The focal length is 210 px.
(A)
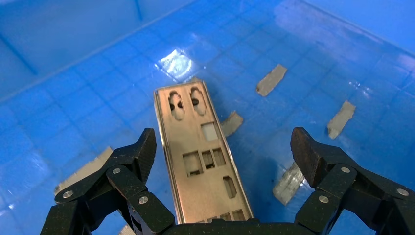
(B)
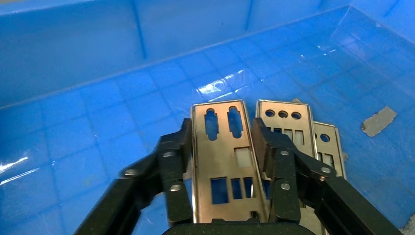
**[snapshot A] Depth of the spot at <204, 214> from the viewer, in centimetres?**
Approximately 12.8 centimeters.

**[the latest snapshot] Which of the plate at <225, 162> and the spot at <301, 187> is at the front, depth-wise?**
The spot at <301, 187>.

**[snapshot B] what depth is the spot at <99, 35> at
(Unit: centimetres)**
Approximately 16.5 centimeters.

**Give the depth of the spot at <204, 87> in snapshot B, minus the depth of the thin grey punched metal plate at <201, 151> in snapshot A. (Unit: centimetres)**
4.7 centimeters.

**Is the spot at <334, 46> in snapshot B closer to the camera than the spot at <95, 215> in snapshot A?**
No.

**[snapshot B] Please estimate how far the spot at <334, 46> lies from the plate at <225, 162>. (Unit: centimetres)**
Approximately 20.1 centimeters.

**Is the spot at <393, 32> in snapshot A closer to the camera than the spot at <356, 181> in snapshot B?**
No.

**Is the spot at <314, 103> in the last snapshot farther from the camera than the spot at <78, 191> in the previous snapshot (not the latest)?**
Yes.

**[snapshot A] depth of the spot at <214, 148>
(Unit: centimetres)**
Approximately 15.2 centimeters.

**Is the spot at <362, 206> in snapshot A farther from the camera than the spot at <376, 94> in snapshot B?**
No.

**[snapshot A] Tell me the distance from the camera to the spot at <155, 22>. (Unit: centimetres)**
Approximately 25.0 centimeters.

